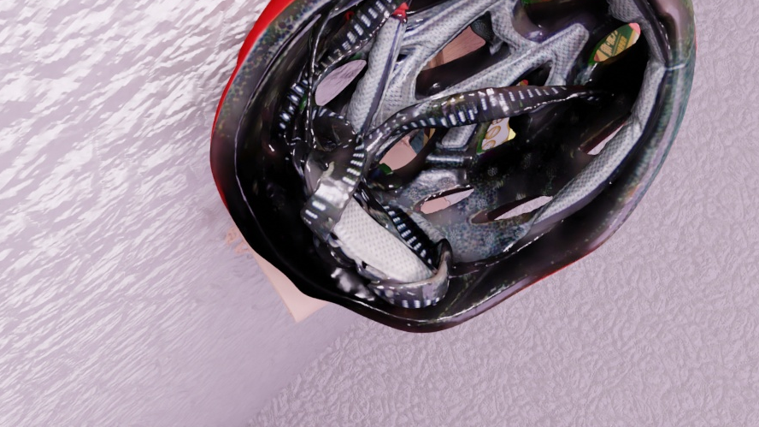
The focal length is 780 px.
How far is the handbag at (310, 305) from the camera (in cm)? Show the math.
Endpoints: (259, 269), (416, 153)
Actual span ≈ 17.4 cm
Span in pixels = √((416 - 259)² + (269 - 153)²) = 195 px
Distance from the camera = focal length × actual span / span in pixels = 780 × 17.4 / 195 = 69.6 cm
